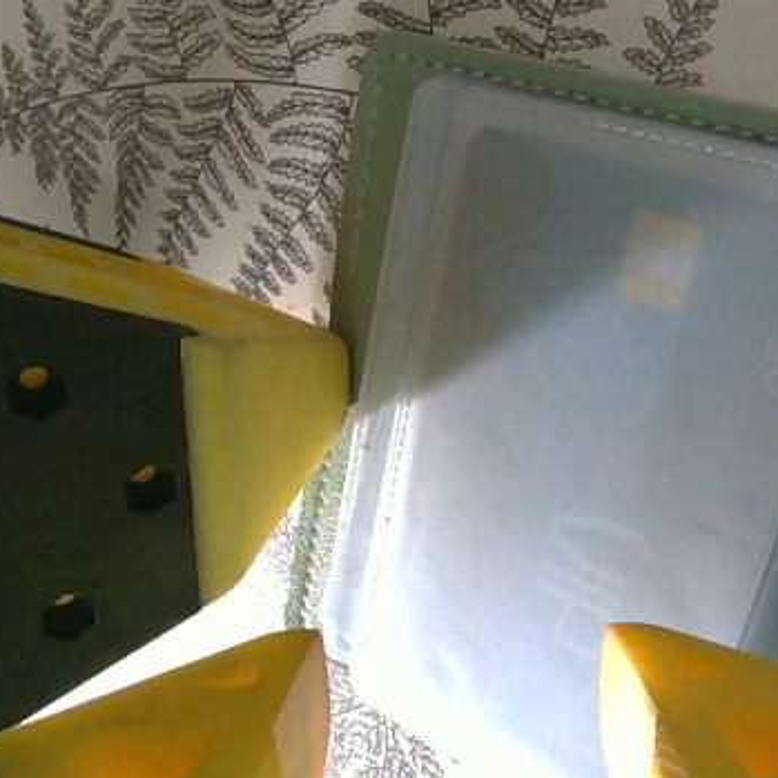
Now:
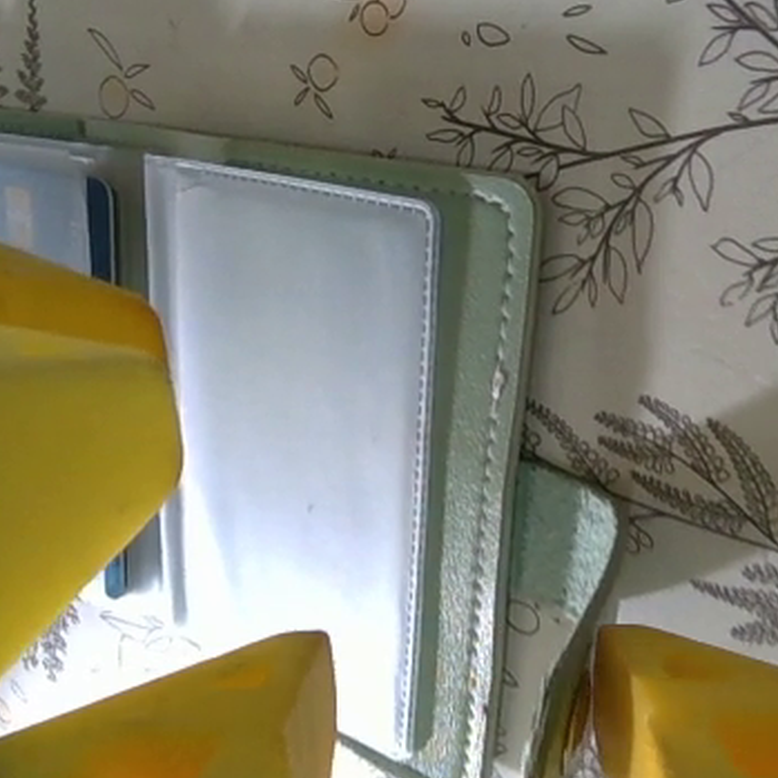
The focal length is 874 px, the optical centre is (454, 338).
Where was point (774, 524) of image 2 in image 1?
out of view
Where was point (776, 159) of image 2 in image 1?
out of view
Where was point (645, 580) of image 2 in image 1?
out of view
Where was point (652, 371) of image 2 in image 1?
out of view
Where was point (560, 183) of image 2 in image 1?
out of view
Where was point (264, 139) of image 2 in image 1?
out of view
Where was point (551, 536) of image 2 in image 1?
out of view
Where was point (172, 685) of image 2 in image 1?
on the gripper
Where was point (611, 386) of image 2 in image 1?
out of view
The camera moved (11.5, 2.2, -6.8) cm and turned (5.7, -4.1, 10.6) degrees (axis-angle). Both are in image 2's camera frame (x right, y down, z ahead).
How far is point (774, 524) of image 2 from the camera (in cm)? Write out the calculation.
Match in image 1: out of view, so can't triangulate
Estimated depth ≈ 11.1 cm
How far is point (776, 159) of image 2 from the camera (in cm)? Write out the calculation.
Match in image 1: out of view, so can't triangulate
Estimated depth ≈ 10.2 cm
